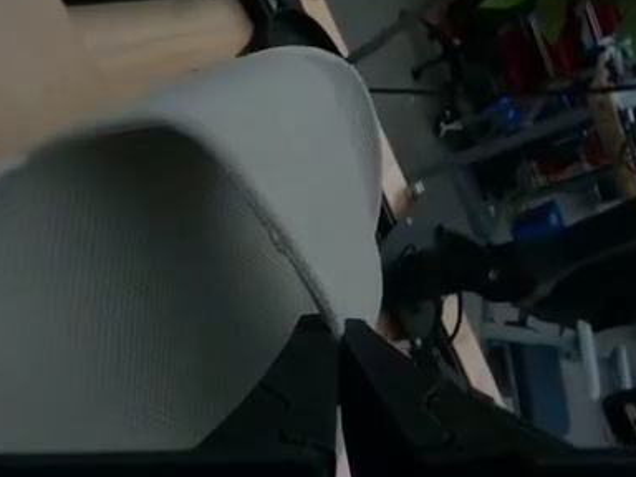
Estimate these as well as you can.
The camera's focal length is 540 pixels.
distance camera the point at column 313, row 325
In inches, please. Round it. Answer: 4 inches.
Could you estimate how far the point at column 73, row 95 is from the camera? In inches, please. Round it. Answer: 7 inches.
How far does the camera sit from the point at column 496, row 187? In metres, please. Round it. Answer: 2.88 metres.
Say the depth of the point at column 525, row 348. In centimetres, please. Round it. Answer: 200 centimetres.
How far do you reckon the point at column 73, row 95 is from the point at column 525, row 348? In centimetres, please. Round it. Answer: 206 centimetres.
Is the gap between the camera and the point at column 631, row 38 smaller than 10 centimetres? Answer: Nope.
